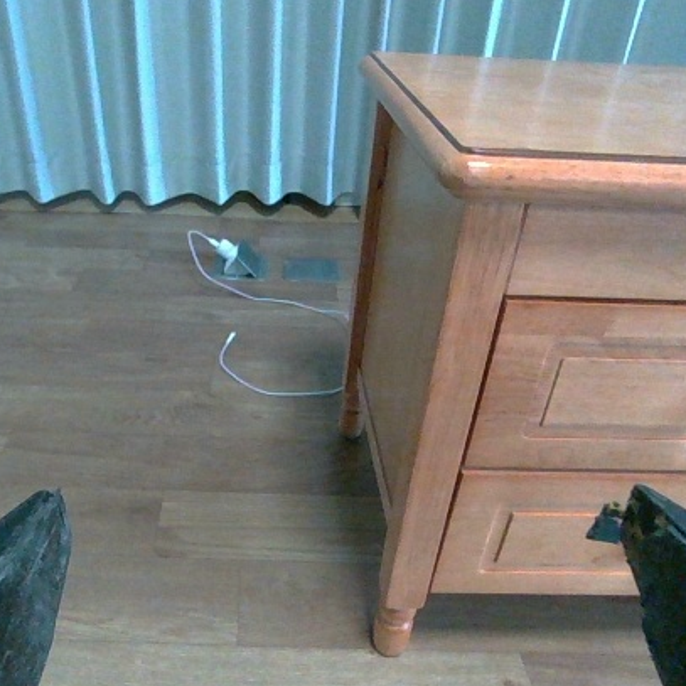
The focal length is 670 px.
Query: left or right to line up w/ the drawer at (597, 386)?
Result: right
Query: What's the distance to the drawer at (597, 386) from the camera position, in cm? Leave out the unit.
Result: 48.2
